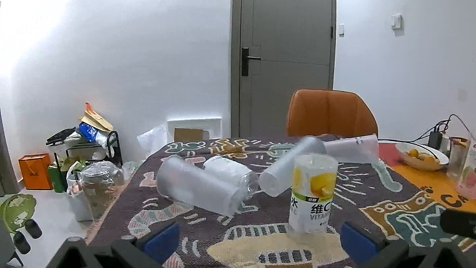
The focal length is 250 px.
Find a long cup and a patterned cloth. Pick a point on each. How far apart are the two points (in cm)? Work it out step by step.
Long cup: pixel (181, 181), depth ≈ 42.0 cm
Patterned cloth: pixel (247, 250), depth ≈ 33.7 cm
Difference in the image plane ≈ 15.3 cm
Depth difference = 42.0 − 33.7 = 8.3 cm
Distance = √(difference in the image plane² + depth difference²) = √(15.3² + 8.3²) = 17.4 cm
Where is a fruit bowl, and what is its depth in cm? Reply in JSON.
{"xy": [430, 166], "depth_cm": 61.3}
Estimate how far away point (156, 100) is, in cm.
178.4
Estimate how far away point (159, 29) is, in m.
1.574
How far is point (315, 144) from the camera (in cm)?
55.7
